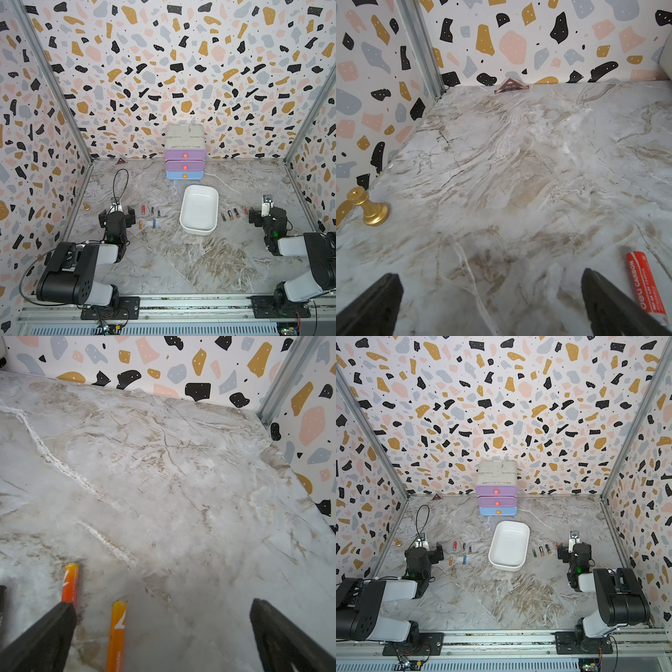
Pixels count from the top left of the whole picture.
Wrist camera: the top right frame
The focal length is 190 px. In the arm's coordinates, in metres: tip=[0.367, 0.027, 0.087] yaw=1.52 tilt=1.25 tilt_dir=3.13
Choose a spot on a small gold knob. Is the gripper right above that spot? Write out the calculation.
Small gold knob: pixel (369, 206)
Spot straight below the gripper: (504, 316)
Error right in the picture: about -0.149 m
Error up in the picture: about 0.100 m
Picture right, in the arm's axes = (cos(yaw), sin(yaw)) = (cos(1.52), sin(1.52)) = (0.051, 0.999)
Picture up, in the arm's axes = (-sin(yaw), cos(yaw)) = (-0.999, 0.051)
Move = error right * picture right + error up * picture up = -0.149 * (0.051, 0.999) + 0.100 * (-0.999, 0.051) = (-0.107, -0.144) m
Goal = tip + move = (0.367, 0.027) + (-0.107, -0.144) = (0.260, -0.117) m
Distance to move = sqrt((-0.107)^2 + (-0.144)^2) = 0.179 m
Lined up (within 0.02 m)? 0.179 >= 0.02, so no
